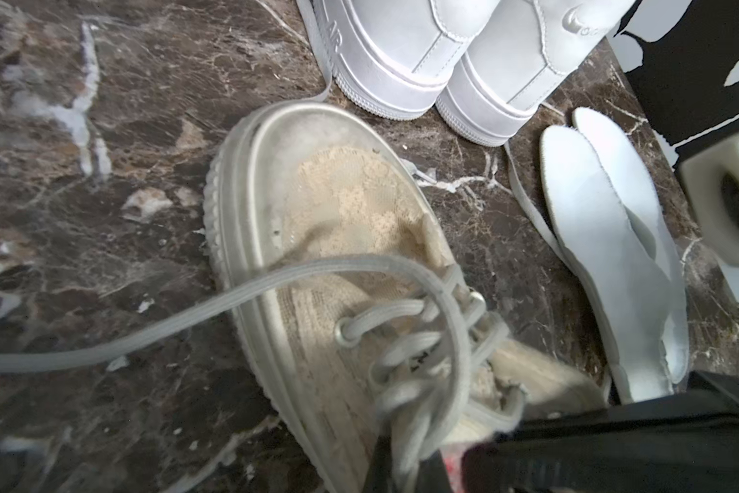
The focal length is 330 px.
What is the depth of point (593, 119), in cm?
35.4
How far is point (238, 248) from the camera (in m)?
0.106
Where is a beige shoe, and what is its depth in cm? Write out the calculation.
Position in the image: (282, 198)
Edges: (264, 110), (461, 441)
Size in pixels = sqrt((461 - 264)**2 + (441 - 110)**2) = 385 px
True size ~ 11.9 cm
Distance from the camera = focal length * true size / size in pixels = 330 * 11.9 / 385 = 10.2 cm
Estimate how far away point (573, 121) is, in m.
0.346
